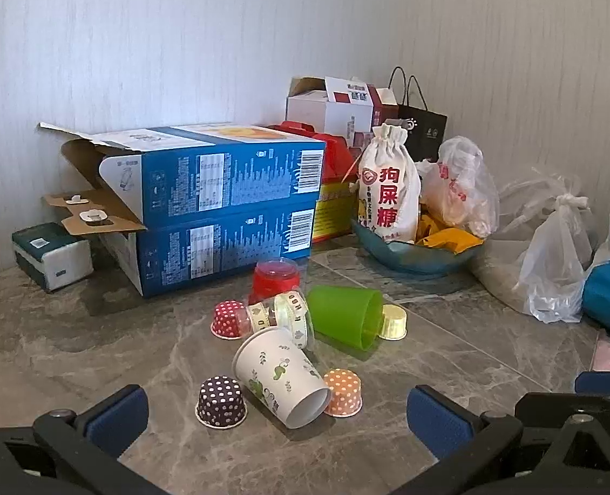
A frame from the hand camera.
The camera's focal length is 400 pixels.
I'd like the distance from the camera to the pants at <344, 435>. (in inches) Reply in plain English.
I'd need a view that shows the pants, and this one doesn't.
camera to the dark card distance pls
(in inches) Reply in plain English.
I can't find the dark card in this picture.
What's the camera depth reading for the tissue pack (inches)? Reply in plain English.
Its depth is about 19.8 in.
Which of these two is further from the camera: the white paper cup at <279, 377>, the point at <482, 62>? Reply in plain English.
I think the point at <482, 62>.
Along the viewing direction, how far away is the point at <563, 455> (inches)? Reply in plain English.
The depth is 2.6 in.
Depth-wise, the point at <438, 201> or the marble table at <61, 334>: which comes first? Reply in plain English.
That's the marble table at <61, 334>.
